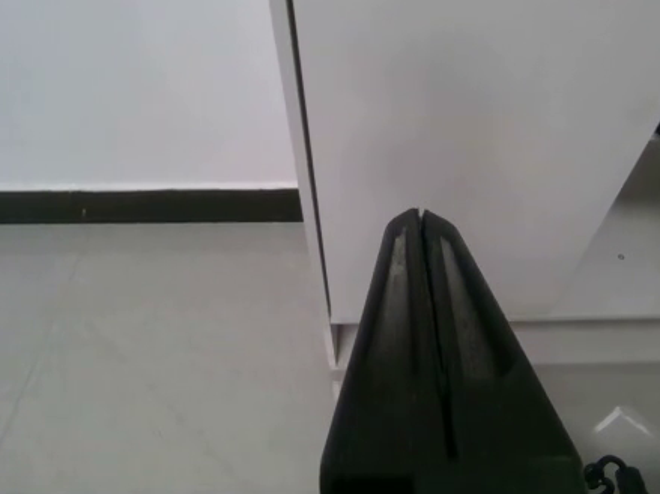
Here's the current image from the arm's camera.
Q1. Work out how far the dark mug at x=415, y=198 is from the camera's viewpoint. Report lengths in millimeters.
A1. The camera can't see the dark mug from here.

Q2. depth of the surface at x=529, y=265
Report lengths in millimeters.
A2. The surface at x=529, y=265 sits about 372 millimeters away.

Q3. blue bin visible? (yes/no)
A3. No.

